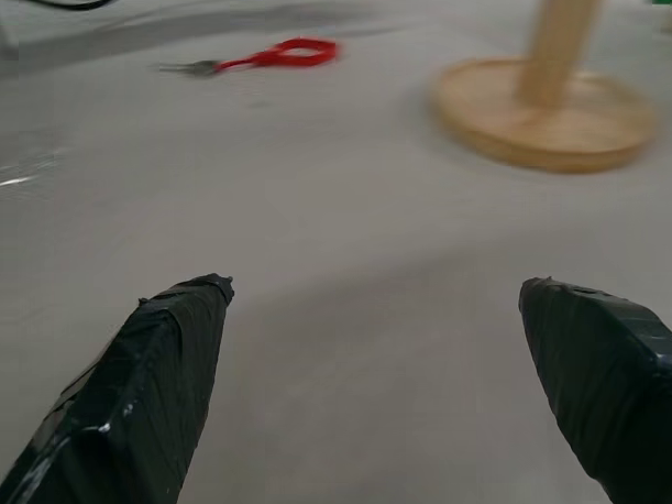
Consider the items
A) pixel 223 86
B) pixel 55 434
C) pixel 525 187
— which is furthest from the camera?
pixel 223 86

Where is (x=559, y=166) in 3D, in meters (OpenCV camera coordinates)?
(0.111, -0.042, 0.216)

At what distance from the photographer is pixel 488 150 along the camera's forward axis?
0.740ft

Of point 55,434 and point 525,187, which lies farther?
point 525,187

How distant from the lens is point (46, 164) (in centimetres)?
21.1

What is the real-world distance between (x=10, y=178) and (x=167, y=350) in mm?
193

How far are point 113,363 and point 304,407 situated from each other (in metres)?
0.06

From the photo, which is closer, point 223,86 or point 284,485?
point 284,485

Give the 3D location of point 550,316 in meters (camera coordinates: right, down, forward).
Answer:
(0.044, 0.013, 0.089)

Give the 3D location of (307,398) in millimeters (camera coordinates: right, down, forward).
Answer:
(-8, 39, 116)

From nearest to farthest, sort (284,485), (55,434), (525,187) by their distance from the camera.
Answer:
(55,434) → (284,485) → (525,187)

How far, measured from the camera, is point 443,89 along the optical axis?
0.25m

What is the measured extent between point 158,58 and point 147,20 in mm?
85

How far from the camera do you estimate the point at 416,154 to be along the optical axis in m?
0.22

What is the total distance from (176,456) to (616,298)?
0.266ft

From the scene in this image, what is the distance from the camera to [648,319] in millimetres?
71

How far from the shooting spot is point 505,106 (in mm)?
246

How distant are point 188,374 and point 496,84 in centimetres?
25.6

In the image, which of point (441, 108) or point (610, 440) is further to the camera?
point (441, 108)

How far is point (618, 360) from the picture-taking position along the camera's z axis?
2.66 inches

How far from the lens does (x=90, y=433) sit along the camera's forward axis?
5.4 cm

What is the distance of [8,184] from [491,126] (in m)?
0.24

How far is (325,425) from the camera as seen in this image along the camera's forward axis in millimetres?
111
